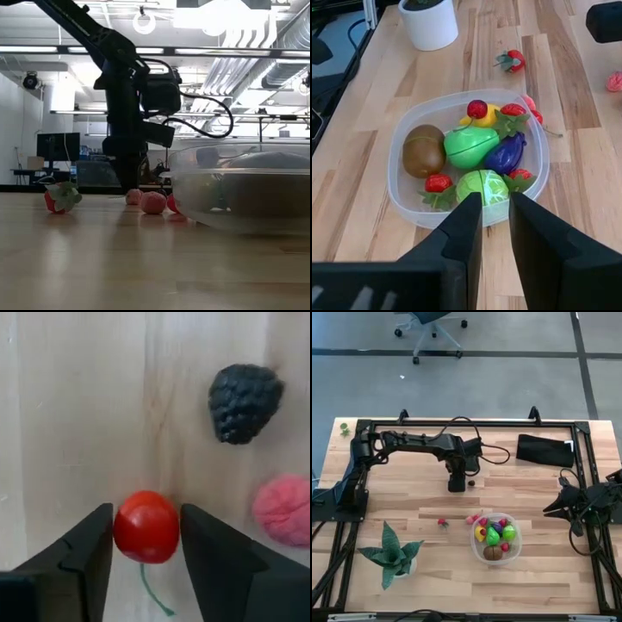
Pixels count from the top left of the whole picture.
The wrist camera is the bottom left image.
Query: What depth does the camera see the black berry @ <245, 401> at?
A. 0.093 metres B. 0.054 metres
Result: A
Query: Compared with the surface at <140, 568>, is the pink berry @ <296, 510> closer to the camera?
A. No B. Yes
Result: B
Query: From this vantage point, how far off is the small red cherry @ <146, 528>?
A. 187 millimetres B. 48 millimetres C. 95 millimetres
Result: C
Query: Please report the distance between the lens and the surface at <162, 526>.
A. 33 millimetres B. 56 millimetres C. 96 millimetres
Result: C
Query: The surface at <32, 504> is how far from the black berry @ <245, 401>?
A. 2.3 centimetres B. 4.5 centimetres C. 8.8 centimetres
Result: C
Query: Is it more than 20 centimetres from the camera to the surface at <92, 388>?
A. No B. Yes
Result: A
